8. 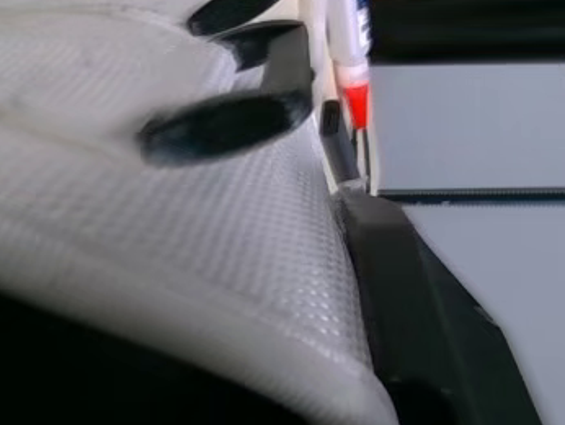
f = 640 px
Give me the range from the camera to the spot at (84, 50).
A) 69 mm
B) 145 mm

A

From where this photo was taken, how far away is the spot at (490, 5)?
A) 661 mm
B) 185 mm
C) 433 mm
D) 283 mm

C

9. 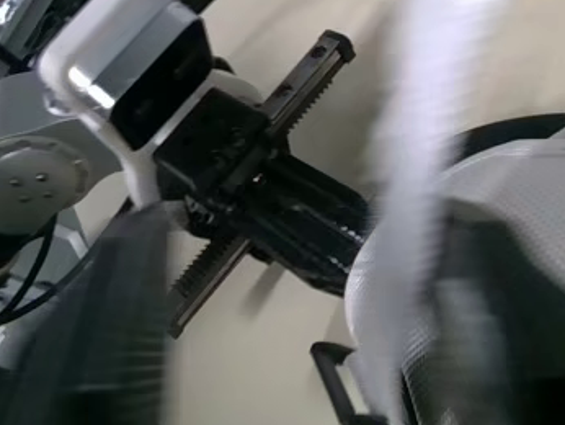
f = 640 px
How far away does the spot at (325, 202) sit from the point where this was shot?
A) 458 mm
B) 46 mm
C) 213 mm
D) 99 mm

C

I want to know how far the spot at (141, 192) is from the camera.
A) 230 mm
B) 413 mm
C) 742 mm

A

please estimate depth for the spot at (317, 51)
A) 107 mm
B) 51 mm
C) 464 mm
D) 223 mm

D

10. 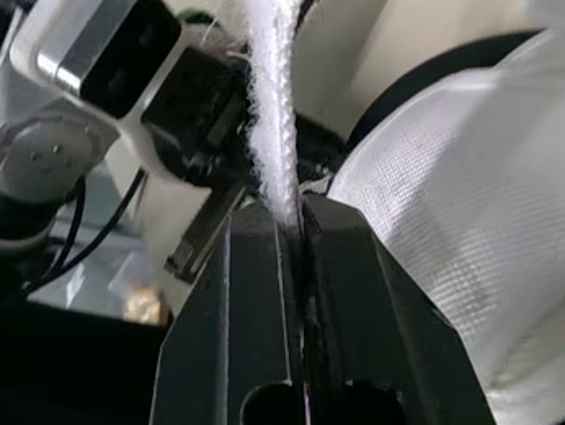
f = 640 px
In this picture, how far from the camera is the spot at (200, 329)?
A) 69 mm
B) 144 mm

A

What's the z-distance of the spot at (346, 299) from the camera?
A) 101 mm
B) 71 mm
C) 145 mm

B

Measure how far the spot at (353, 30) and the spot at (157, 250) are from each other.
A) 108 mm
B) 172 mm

B

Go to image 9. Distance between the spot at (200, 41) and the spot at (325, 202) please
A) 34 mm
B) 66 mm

B

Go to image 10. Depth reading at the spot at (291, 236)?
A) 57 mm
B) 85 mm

B

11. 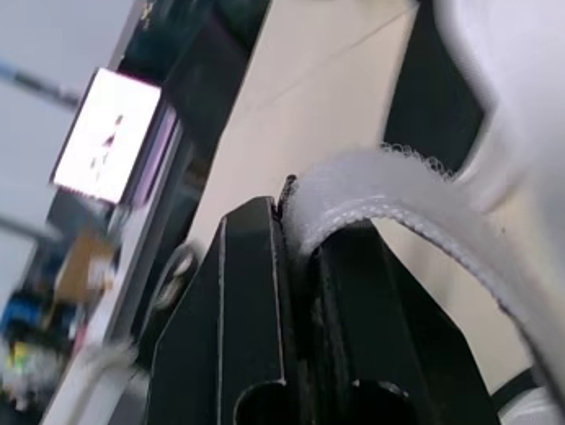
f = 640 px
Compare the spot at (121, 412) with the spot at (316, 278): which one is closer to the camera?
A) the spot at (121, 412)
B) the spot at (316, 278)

B

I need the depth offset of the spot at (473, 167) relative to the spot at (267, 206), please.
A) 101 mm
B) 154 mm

B

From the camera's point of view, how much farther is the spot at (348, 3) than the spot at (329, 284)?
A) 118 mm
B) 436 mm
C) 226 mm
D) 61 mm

B

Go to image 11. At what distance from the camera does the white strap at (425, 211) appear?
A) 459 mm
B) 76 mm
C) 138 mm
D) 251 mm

B

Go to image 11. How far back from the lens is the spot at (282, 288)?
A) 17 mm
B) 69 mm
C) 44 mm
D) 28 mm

B

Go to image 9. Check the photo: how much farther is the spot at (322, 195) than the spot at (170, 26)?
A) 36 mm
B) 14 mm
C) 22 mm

A

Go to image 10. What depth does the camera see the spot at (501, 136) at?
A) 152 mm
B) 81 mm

A

